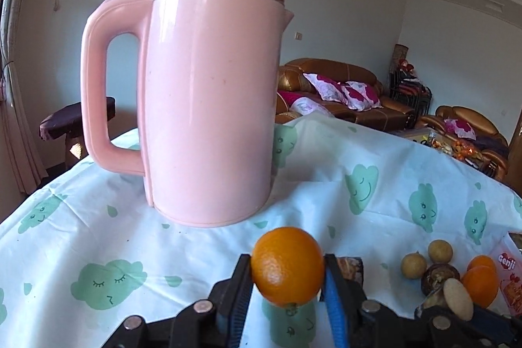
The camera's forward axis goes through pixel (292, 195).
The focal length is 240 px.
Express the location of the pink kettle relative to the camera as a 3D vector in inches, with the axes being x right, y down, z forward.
(-2.1, -4.5, 5.1)
